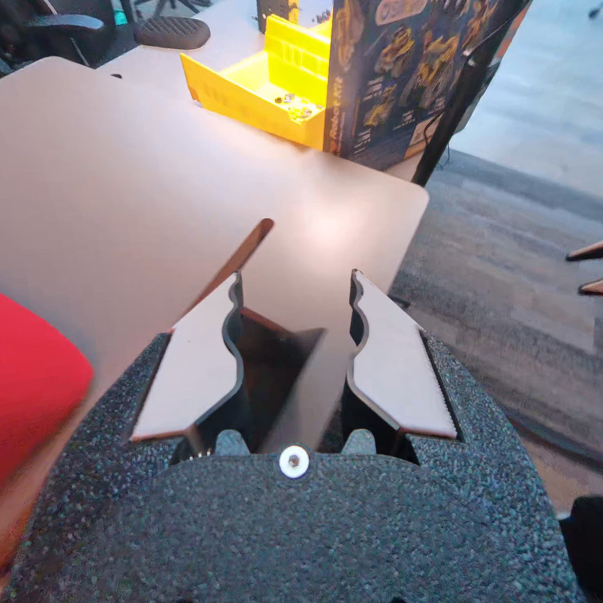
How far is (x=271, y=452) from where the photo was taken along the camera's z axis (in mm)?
213

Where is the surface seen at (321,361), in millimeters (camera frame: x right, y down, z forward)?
(20, 58, 247)

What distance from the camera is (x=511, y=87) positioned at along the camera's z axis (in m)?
1.865

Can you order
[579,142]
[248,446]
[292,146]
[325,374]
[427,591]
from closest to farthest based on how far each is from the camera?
[427,591] < [248,446] < [325,374] < [292,146] < [579,142]

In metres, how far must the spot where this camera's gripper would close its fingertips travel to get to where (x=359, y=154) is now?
0.325

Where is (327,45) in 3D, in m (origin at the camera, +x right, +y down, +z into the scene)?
(0.046, -0.463, 0.457)

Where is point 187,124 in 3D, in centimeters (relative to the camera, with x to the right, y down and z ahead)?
(-18.1, -28.2, 40.3)

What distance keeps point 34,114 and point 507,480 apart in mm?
678

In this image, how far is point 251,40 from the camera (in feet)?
2.186

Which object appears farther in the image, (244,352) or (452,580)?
(244,352)

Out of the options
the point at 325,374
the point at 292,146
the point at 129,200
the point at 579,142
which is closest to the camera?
the point at 325,374

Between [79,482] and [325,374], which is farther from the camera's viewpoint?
[325,374]

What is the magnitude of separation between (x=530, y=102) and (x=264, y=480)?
2.792 meters

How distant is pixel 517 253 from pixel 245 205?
145.0 cm

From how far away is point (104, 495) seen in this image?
1.98 inches

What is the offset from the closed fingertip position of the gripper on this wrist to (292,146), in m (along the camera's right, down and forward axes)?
(-0.013, -0.220, 0.231)

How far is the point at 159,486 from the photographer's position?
0.049 metres

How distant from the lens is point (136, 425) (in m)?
0.062

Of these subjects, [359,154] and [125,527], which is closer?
[125,527]

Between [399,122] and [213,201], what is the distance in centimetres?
30.5

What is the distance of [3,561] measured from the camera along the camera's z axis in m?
0.189

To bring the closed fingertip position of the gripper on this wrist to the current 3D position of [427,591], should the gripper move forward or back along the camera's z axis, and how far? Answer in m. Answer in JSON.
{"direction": "back", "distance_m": 0.115}

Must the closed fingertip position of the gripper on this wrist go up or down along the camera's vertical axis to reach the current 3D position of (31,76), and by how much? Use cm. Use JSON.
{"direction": "up", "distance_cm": 38.8}

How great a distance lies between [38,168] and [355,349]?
0.490 m

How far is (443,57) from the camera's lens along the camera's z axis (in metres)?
0.340

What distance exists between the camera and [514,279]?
1174 mm

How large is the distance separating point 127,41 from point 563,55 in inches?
126.56
